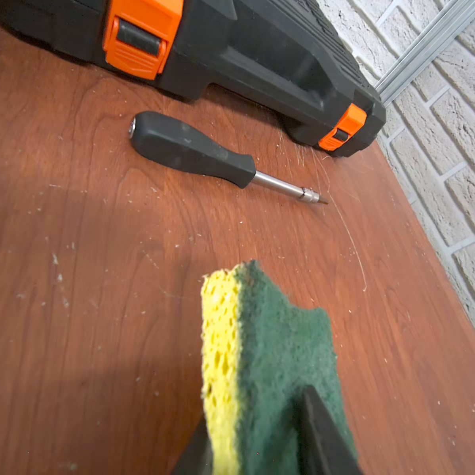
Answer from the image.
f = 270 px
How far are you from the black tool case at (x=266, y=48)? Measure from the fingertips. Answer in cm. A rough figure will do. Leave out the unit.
26
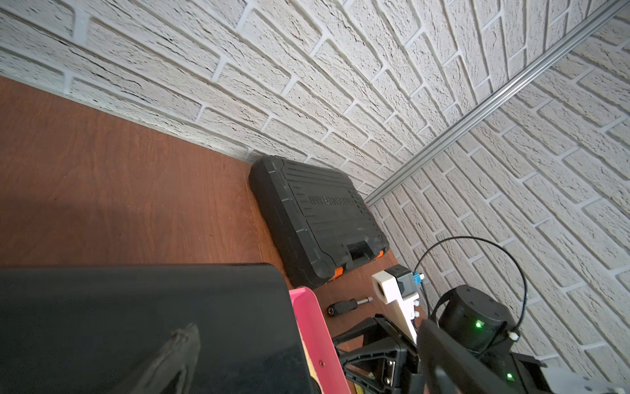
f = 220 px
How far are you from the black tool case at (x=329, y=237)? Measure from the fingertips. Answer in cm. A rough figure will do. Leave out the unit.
36
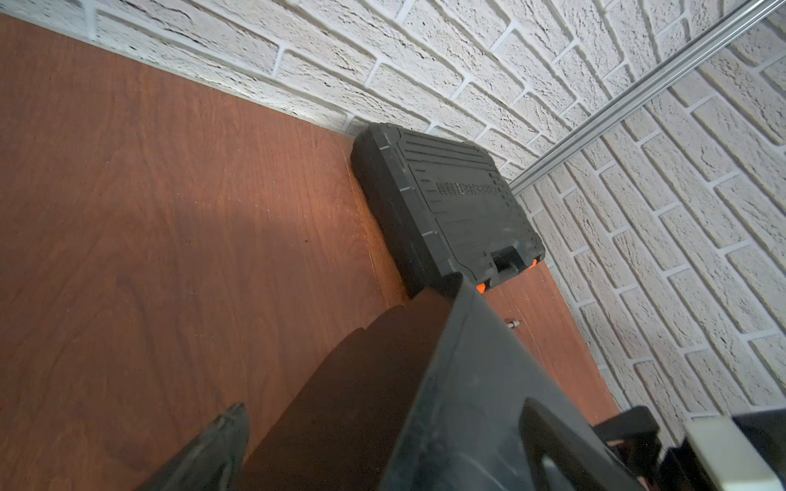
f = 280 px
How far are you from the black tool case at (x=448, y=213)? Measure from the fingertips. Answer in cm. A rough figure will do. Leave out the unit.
33
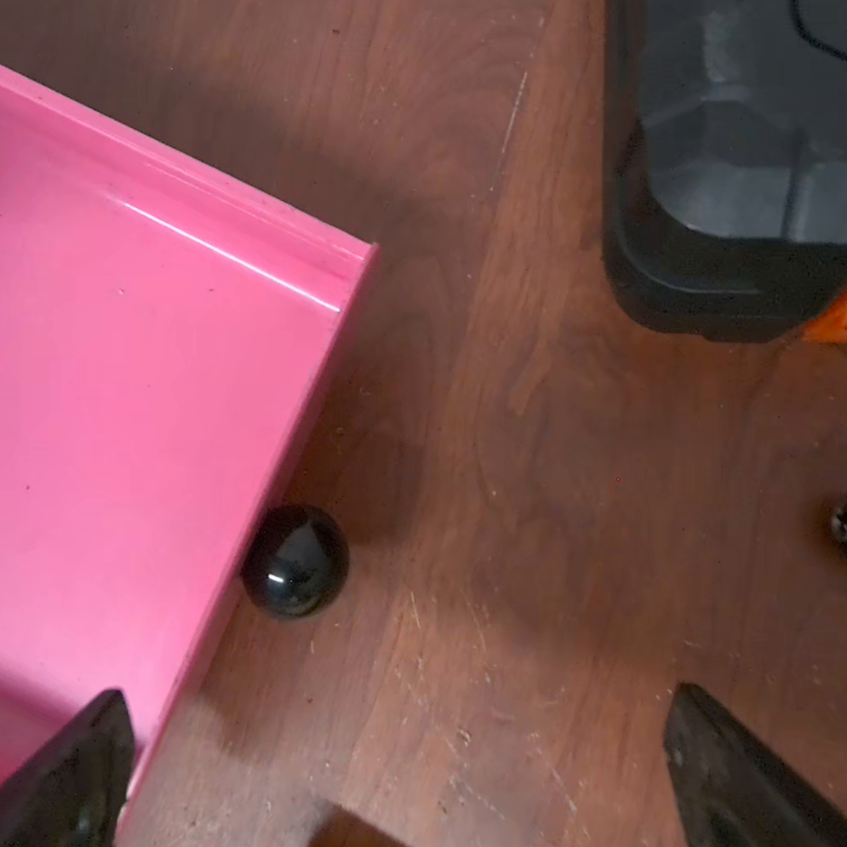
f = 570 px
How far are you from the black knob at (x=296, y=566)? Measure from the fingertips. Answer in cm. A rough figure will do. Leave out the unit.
7
